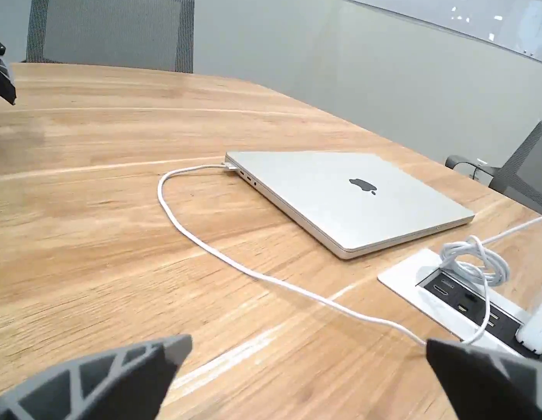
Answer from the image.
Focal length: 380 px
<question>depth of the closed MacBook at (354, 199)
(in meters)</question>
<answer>0.451 m.</answer>
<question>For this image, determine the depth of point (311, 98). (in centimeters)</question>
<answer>311.3 cm.</answer>
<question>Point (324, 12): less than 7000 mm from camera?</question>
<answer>Yes.</answer>
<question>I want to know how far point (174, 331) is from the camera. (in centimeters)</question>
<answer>22.8 cm.</answer>
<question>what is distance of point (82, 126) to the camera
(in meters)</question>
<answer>0.485 m.</answer>
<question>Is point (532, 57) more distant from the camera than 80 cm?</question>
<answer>Yes.</answer>
